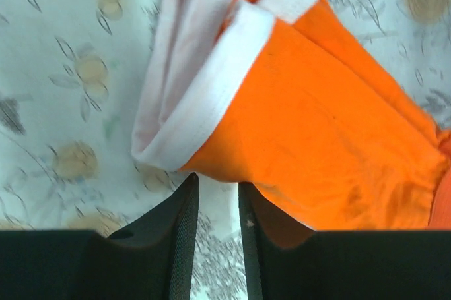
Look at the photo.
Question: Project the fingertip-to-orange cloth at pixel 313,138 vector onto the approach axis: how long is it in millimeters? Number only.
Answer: 27

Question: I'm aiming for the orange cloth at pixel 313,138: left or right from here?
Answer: right

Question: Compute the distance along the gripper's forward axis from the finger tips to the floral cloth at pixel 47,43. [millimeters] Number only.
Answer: 31

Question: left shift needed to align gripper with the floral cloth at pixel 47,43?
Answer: yes

